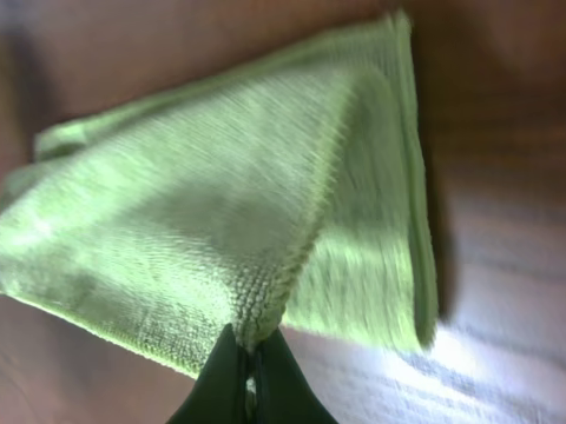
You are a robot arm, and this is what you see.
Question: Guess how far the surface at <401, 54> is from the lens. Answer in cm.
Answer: 11.8

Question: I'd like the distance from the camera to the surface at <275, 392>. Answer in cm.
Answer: 6.1

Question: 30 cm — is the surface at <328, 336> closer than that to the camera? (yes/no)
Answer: yes

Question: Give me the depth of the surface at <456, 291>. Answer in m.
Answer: 0.124

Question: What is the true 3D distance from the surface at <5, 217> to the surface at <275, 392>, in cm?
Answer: 27.2

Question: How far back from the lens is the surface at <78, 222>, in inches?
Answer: 8.6

